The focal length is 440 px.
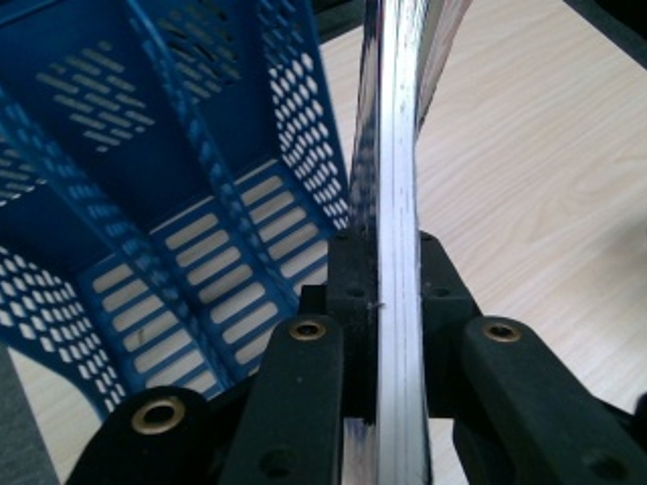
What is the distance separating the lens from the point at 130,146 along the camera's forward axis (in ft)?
1.21

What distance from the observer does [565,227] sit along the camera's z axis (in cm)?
46.8

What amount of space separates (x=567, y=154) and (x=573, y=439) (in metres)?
0.54

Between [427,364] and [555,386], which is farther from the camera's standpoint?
[427,364]

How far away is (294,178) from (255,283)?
0.406ft

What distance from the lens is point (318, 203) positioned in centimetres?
46.4

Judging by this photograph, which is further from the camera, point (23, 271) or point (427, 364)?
point (23, 271)

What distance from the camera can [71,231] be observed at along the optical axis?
0.41 meters

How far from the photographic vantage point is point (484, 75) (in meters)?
0.55

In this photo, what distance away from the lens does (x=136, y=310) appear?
0.45 m

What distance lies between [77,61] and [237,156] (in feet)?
0.65

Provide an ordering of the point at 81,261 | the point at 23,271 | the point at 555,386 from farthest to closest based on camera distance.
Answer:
the point at 81,261
the point at 23,271
the point at 555,386

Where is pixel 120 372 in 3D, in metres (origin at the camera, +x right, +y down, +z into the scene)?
(-0.188, 0.121, 0.413)

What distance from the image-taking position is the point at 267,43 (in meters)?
0.33

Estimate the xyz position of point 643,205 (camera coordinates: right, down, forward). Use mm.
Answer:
(362, -42, 476)

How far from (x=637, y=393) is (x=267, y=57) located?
45.1cm

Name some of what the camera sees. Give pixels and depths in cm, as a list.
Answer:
- rack [118,152]: 36.7 cm
- magazine [399,152]: 8.3 cm

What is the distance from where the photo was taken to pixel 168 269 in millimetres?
456
